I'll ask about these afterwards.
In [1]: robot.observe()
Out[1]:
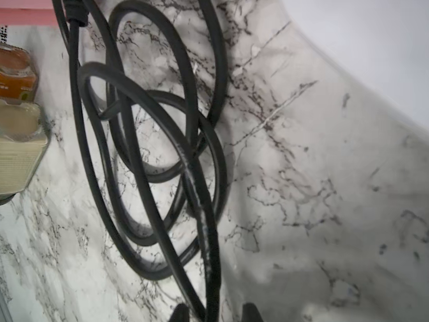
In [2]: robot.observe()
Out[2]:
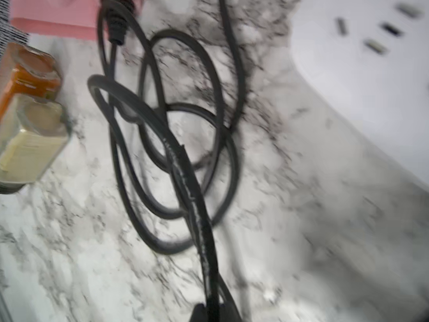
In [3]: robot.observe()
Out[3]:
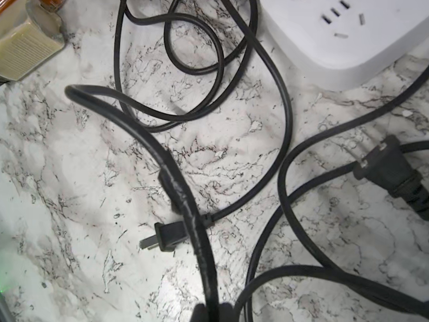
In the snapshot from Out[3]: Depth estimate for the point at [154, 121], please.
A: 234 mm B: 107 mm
A
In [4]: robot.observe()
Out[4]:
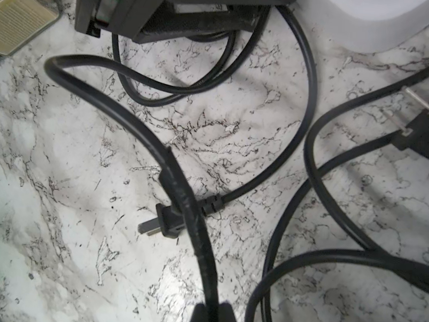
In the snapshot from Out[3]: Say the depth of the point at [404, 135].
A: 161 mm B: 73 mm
A
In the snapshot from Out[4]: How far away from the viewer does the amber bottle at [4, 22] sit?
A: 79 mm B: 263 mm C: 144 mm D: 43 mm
B
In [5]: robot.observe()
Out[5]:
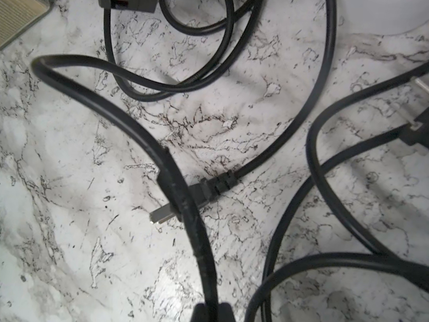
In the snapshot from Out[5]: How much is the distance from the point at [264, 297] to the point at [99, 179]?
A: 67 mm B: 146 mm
B
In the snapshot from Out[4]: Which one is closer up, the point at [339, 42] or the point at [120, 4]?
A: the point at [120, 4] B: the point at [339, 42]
A
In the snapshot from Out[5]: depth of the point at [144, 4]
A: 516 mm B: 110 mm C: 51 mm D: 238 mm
B
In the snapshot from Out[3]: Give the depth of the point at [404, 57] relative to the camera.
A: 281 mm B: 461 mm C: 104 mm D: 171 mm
D
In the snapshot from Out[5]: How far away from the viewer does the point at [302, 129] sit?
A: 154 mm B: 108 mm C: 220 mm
A
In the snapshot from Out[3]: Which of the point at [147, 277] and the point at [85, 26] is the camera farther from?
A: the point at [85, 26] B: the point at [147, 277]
A
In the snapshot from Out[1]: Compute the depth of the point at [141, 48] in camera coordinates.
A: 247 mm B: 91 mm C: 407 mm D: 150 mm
D
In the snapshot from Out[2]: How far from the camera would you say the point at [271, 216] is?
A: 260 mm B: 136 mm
B
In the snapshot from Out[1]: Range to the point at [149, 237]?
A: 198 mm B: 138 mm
B
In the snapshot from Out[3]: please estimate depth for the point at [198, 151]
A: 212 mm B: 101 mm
A
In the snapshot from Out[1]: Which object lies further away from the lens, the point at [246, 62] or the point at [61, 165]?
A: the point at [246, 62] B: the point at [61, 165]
B
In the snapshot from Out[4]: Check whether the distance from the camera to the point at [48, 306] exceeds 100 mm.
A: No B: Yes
B
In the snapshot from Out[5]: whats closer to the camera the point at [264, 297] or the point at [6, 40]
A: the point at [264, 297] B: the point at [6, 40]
A
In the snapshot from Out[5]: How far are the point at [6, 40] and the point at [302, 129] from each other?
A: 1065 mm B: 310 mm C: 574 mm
B
